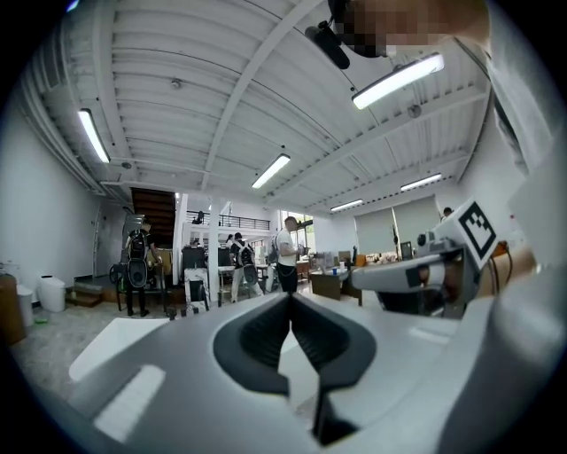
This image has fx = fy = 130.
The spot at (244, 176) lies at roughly 2.86 m from the camera.
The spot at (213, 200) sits 3.04 m from the camera.
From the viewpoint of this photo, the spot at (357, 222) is 4.83 m away.
